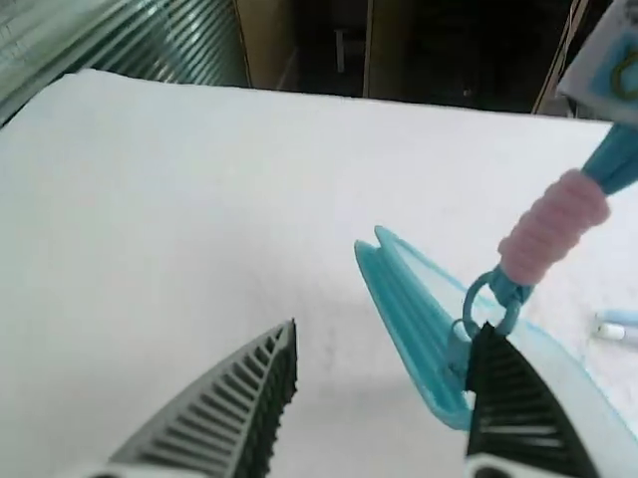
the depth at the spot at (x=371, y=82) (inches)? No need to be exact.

About 52 in.

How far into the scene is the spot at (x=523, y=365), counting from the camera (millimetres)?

About 106 mm.

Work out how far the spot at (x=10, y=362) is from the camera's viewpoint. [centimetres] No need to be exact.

Depth: 35 cm.

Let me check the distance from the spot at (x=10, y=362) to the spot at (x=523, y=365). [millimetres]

The distance is about 383 mm.

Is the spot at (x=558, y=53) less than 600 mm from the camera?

no

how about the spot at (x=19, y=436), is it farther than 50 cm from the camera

no

